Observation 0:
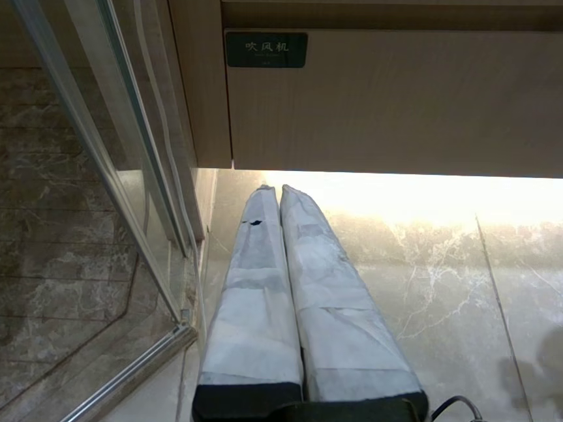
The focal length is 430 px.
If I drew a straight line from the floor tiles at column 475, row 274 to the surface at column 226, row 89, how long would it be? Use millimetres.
589
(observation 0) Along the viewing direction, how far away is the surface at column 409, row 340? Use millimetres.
769
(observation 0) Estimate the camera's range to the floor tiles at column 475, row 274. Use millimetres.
841
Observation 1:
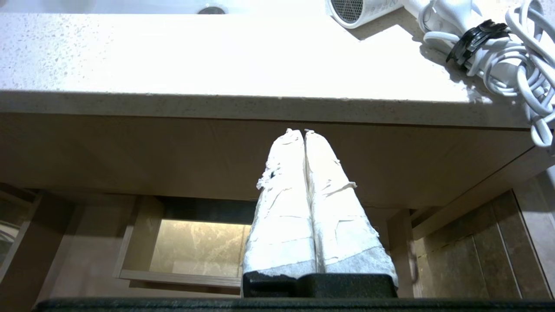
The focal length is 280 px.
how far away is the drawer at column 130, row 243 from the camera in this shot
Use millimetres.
646
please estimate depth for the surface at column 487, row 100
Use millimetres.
257
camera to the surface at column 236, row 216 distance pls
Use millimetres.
816
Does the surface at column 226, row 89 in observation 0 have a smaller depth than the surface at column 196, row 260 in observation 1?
yes
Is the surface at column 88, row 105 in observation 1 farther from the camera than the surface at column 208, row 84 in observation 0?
no
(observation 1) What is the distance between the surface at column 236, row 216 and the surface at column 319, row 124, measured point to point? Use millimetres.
559
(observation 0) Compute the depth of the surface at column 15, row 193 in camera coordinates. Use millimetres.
852
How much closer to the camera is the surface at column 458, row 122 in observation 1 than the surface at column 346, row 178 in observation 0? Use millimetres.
669
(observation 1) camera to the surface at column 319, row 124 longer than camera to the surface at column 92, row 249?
no
